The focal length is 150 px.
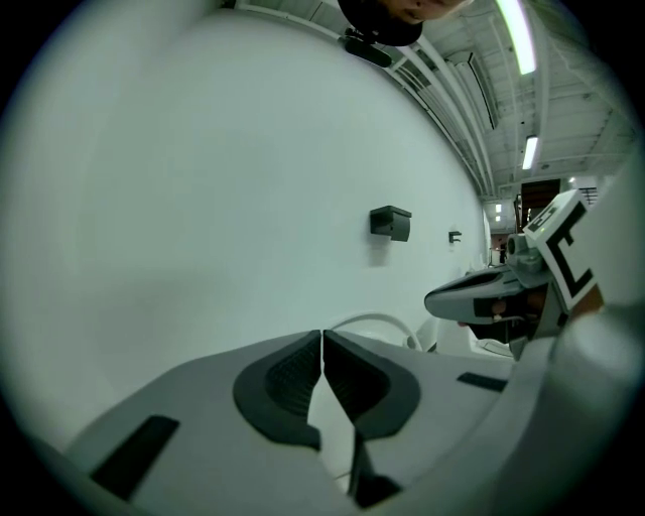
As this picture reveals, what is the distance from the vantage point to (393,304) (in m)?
0.710

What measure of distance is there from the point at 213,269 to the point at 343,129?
74.7 cm

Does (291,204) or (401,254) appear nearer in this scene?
(291,204)

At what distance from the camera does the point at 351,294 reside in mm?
571

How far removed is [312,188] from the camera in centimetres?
49.0

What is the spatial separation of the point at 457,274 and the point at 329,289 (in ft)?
5.482

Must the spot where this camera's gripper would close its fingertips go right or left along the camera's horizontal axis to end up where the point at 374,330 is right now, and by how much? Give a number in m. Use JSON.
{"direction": "right", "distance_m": 0.083}

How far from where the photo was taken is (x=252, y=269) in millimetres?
403

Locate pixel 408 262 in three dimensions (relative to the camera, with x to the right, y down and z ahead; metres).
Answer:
(0.495, 0.030, 0.774)

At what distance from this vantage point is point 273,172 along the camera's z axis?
425 mm

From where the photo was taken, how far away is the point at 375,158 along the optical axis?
25.55 inches

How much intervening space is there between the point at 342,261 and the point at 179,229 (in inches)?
20.30

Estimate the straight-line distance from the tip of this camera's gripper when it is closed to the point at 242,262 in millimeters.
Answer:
360

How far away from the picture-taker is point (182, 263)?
31.4 centimetres

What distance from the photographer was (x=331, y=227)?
526 millimetres

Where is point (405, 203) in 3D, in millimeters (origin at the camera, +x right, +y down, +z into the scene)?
(487, -308, 766)

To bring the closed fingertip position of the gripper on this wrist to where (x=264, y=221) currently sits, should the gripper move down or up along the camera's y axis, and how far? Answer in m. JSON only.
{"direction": "up", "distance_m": 0.158}

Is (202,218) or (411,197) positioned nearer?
(202,218)

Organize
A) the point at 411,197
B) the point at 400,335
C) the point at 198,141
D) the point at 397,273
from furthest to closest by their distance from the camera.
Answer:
the point at 411,197 > the point at 397,273 > the point at 198,141 > the point at 400,335

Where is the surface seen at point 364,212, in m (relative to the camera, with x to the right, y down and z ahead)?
(0.185, -0.188, 0.602)

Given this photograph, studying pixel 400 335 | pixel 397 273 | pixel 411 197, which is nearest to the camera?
pixel 400 335

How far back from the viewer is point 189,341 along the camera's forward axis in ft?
1.018

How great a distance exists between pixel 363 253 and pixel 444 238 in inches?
41.17

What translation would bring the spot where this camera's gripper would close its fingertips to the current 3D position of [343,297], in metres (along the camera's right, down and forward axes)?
(0.079, 0.100, 0.442)

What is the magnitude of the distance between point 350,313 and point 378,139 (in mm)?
896

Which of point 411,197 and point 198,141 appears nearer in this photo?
point 198,141

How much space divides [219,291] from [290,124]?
0.609 meters
